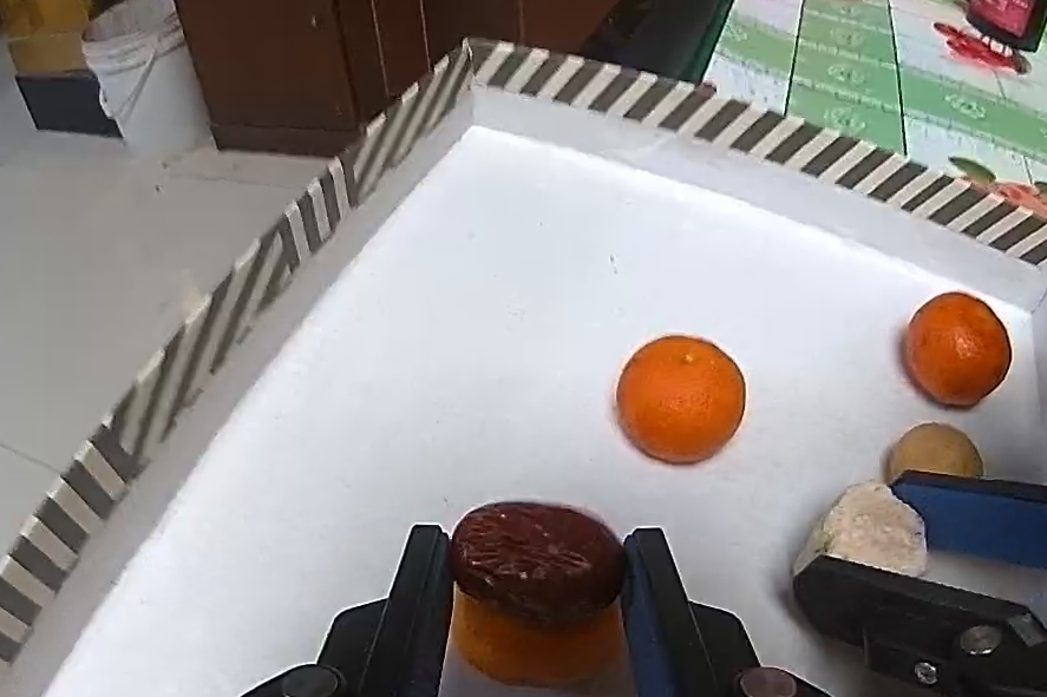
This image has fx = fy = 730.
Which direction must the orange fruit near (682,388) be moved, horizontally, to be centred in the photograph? Left.
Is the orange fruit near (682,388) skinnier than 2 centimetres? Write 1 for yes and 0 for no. 0
